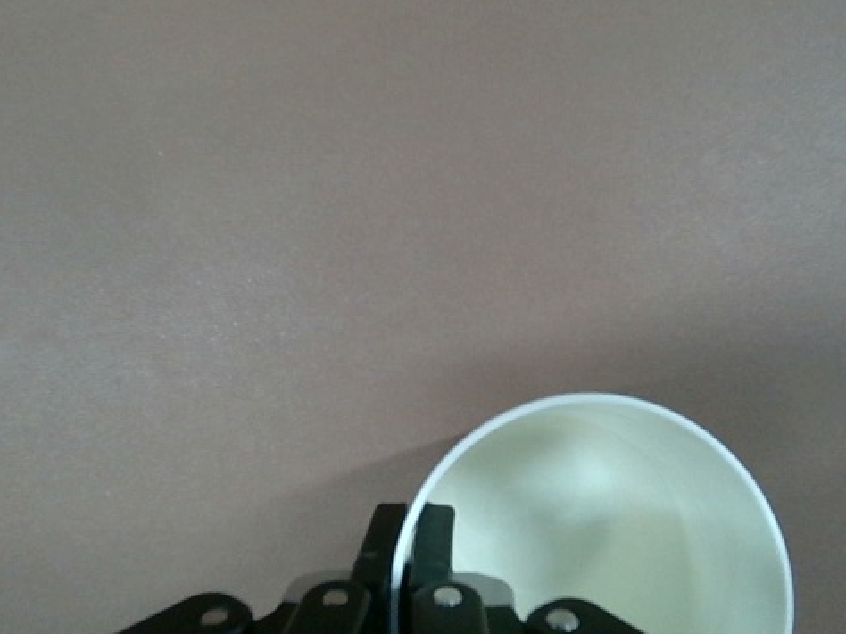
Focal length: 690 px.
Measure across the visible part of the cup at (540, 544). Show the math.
True size ≈ 8.5 cm
Edge pixels: (401, 542), (786, 550)
Size in the image = √((786 − 401)² + (550 − 542)²) = 385 px
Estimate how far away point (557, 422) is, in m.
0.207
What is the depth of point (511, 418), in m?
0.157
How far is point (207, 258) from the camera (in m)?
0.221
